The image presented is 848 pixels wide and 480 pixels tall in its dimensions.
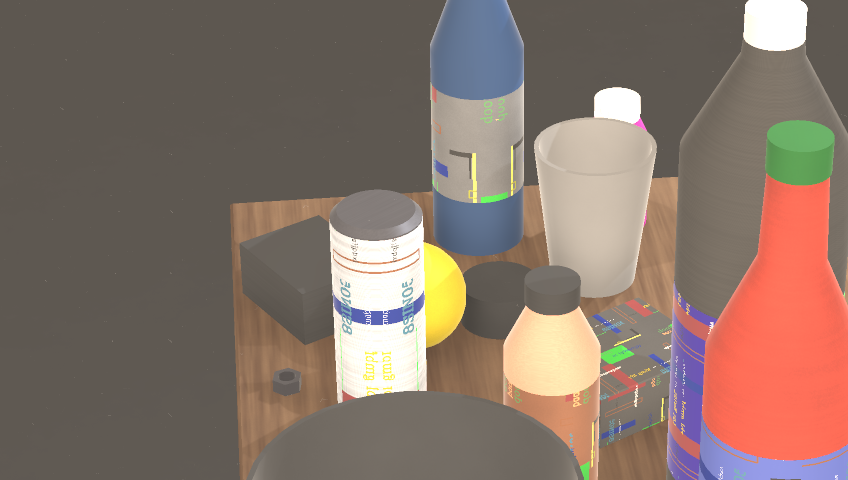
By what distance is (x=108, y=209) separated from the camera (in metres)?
3.29

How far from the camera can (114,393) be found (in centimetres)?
290.5

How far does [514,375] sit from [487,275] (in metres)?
0.21

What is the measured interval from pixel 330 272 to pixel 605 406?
0.21 meters

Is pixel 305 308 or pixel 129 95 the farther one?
pixel 129 95

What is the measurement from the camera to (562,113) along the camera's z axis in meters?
3.51

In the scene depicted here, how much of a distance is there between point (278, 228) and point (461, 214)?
13.2 cm

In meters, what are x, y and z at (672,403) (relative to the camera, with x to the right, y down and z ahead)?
(0.132, 0.087, 1.269)

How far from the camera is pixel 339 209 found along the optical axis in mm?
1353

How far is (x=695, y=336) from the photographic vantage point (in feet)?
4.02

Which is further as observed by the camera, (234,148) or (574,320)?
(234,148)

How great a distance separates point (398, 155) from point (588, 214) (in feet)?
6.36

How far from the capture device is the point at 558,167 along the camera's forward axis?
147.0cm

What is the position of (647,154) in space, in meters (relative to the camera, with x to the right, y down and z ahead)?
(0.141, -0.054, 1.503)

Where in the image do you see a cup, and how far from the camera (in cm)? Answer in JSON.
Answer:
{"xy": [595, 204], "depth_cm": 147.3}

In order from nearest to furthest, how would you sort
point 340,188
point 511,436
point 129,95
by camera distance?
point 511,436 → point 340,188 → point 129,95

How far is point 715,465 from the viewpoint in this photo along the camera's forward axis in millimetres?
1137

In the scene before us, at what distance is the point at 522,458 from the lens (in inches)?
49.40

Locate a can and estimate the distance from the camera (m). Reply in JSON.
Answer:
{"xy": [378, 294], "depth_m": 1.350}
